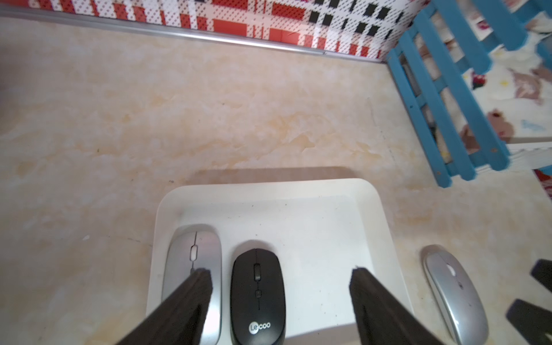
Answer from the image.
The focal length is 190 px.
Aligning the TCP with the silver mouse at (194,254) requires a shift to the left.
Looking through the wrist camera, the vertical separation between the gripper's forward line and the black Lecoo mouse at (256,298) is 11.1 cm down.
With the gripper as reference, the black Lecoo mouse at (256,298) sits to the left.
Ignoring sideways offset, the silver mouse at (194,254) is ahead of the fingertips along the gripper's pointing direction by 8.5 cm.
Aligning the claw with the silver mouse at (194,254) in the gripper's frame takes 9.0 cm left and 8.1 cm down.
